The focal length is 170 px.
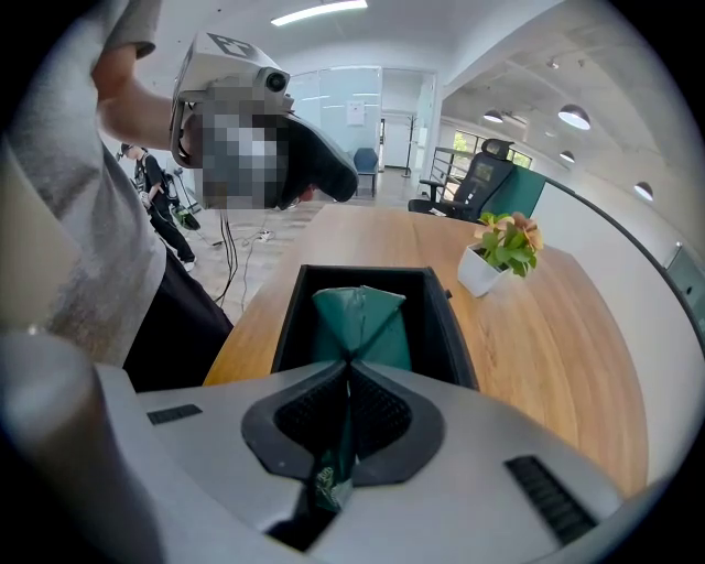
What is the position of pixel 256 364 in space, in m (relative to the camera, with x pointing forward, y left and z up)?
(0.176, 0.121, -0.105)

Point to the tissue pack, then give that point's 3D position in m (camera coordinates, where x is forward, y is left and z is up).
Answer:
(358, 314), at (0.129, -0.004, -0.027)

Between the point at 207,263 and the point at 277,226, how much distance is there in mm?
989

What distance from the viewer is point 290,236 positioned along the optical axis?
1.87 metres

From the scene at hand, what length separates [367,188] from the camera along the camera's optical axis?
316.4 cm

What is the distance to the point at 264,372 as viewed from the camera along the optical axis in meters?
0.17

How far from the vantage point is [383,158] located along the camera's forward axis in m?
3.96

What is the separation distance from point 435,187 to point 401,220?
1.42 m

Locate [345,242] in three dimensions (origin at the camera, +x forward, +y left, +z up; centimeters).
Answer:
(35.0, 1.8, 7.9)

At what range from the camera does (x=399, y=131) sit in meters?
3.40

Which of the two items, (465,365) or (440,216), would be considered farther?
(440,216)

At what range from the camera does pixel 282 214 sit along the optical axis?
2356 mm

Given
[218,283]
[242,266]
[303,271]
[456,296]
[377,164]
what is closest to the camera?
[303,271]

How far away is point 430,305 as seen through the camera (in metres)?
0.14

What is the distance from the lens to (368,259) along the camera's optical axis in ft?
1.02

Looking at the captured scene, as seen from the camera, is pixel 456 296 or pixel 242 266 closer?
pixel 456 296

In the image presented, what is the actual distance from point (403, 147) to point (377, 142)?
63.97 inches

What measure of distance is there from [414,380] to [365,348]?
0.05 metres
